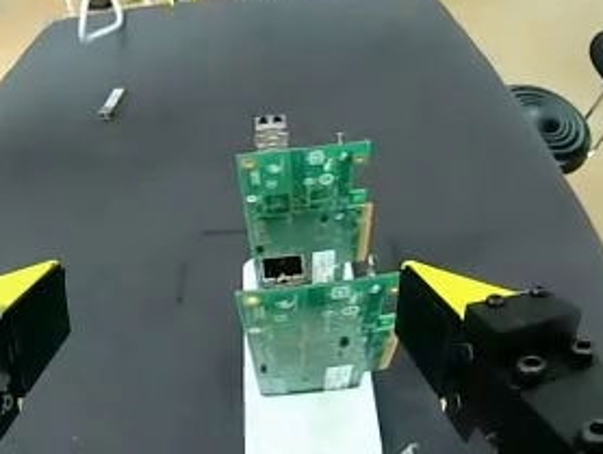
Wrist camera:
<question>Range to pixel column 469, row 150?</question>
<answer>421 millimetres</answer>
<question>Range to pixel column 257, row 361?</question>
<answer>212 millimetres</answer>
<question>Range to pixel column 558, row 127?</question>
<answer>1026 millimetres</answer>
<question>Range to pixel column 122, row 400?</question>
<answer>279 millimetres</answer>
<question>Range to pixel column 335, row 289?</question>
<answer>170 millimetres</answer>
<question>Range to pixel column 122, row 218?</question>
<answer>384 millimetres</answer>
